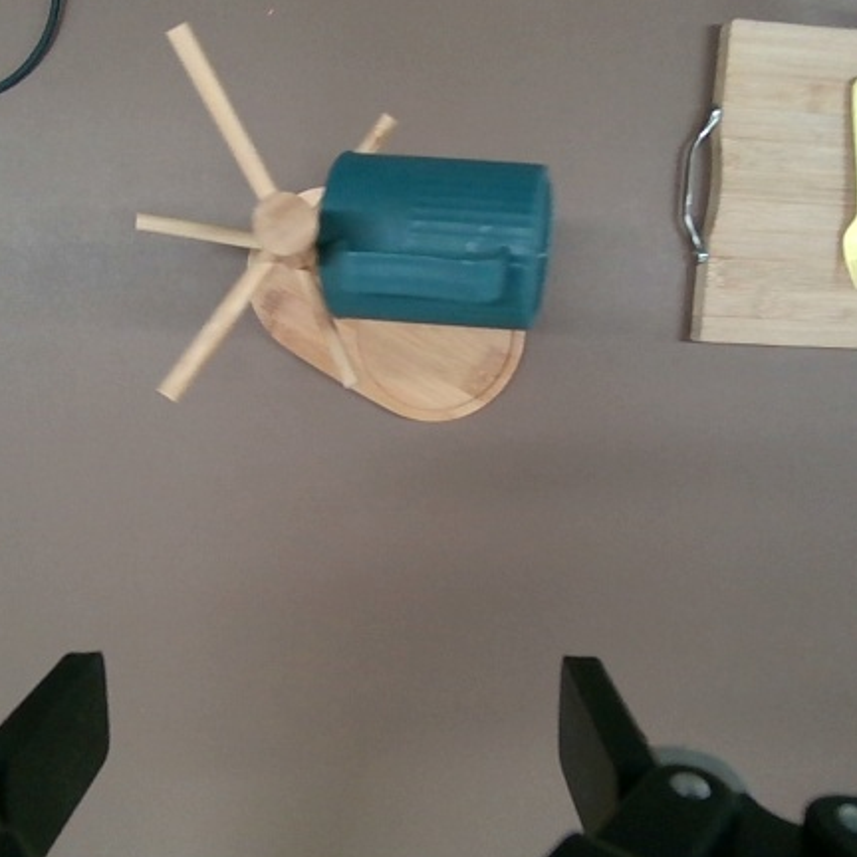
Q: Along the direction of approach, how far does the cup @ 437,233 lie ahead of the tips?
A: 0.186 m in the pointing direction.
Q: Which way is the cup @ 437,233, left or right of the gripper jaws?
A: Easy: right.
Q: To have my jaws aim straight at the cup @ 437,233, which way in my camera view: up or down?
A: Camera frame says up.
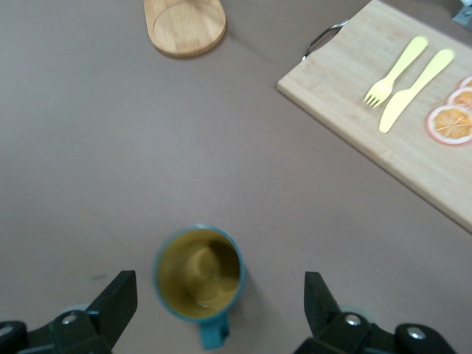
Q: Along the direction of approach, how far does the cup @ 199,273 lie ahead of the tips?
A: 0.176 m in the pointing direction.
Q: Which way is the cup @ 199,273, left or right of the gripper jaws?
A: Easy: left.
